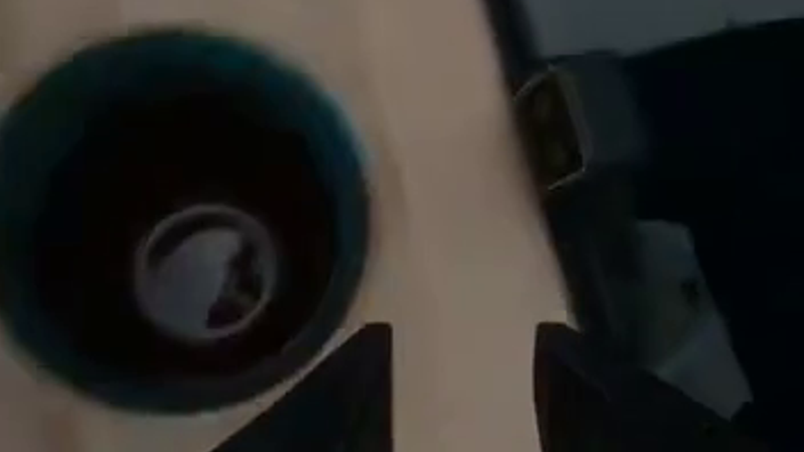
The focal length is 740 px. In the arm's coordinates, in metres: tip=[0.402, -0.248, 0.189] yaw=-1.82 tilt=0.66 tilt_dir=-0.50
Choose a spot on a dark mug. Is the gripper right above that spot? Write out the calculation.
Dark mug: pixel (161, 179)
Going straight down, the gripper lands at: (345, 418)
Gap right in the image ≈ -0.068 m
Gap up in the image ≈ 0.073 m
Image right, in the arm's axes = (cos(yaw), sin(yaw)) = (cos(-1.82), sin(-1.82)) = (-0.247, -0.969)
Image up, in the arm's axes = (-sin(yaw), cos(yaw)) = (0.969, -0.247)
Move = gap right × image right + gap up × image up = -0.068 × (-0.247, -0.969) + 0.073 × (0.969, -0.247) = (0.088, 0.048) m
Target = tip + move = (0.402, -0.248) + (0.088, 0.048) = (0.490, -0.200) m
Distance to move = √(0.088² + 0.048²) = 0.100 m
Lined up (within 0.02 m)? 0.100 ≥ 0.02, so no
